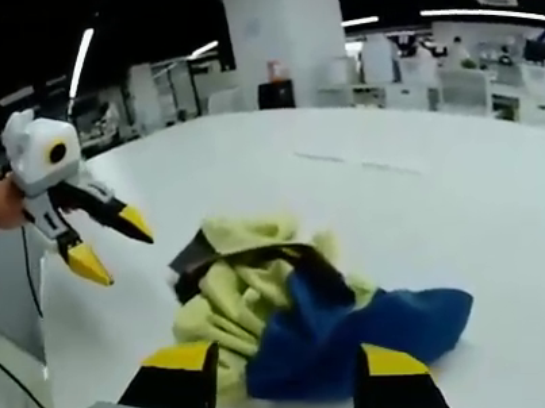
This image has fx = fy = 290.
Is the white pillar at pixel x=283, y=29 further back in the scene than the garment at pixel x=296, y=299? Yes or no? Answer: yes
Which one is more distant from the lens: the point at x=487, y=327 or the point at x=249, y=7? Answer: the point at x=249, y=7
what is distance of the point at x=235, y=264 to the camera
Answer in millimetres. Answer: around 227 mm
